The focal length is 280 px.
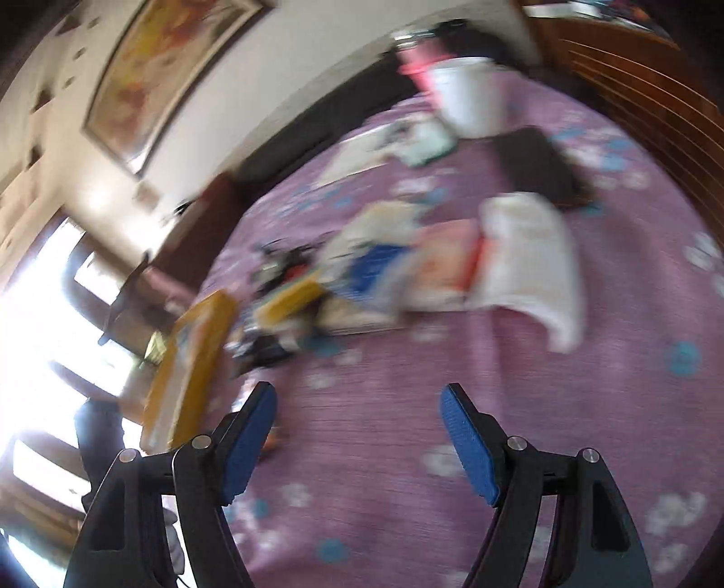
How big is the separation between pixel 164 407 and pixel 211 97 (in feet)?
6.458

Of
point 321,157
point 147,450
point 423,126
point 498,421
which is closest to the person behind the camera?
point 498,421

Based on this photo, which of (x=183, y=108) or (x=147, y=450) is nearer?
(x=147, y=450)

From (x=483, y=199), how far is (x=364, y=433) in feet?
0.785

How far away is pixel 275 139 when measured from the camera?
1459 mm

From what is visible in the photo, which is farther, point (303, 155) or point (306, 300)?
point (303, 155)

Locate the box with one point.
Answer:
(190, 362)

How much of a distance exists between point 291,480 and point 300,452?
0.091 ft

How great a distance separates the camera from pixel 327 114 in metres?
1.259

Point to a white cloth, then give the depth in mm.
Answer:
(530, 263), 141 mm

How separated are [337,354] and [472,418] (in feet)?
0.586

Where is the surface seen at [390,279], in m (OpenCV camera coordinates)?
(0.023, -0.023, 0.198)

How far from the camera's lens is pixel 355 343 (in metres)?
0.246

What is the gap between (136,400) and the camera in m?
2.305

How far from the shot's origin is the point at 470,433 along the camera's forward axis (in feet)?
0.263

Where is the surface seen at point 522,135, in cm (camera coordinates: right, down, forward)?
(19.6, -20.9, 23.6)

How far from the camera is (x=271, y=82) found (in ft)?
4.062

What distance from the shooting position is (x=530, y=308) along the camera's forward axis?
14.2 centimetres

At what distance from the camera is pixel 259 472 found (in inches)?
9.01
